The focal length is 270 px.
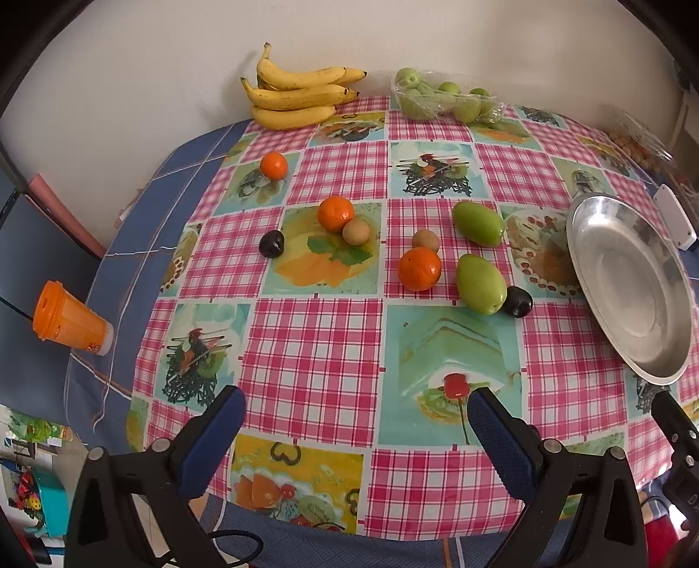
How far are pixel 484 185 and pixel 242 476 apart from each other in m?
0.393

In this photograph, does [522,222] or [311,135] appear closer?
[522,222]

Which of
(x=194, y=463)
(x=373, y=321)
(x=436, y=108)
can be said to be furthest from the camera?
(x=436, y=108)

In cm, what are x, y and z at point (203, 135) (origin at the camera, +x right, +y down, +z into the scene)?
(-37.2, -38.9, 54.4)

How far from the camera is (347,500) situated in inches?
5.99

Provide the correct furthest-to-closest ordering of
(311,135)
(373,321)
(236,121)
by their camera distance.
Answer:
(236,121)
(311,135)
(373,321)

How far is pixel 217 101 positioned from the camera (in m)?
0.473

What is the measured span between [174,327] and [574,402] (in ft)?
1.347

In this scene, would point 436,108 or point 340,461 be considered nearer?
point 340,461

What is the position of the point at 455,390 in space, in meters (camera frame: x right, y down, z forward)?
(0.081, 0.079, 0.182)

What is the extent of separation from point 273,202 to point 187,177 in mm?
274

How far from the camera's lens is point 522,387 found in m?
0.170

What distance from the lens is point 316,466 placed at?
171 mm

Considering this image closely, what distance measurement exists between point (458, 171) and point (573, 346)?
0.782 ft

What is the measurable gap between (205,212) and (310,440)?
1.120 ft

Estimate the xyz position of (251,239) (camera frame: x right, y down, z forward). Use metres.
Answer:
(-0.116, -0.054, 0.302)

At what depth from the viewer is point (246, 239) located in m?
0.304

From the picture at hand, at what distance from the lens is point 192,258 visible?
31.2cm

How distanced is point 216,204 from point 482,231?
35.1cm

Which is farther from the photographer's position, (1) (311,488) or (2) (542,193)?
(2) (542,193)

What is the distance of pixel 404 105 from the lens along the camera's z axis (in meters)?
0.349

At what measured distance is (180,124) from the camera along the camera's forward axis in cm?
51.0

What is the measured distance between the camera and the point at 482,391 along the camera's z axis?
9.4 centimetres
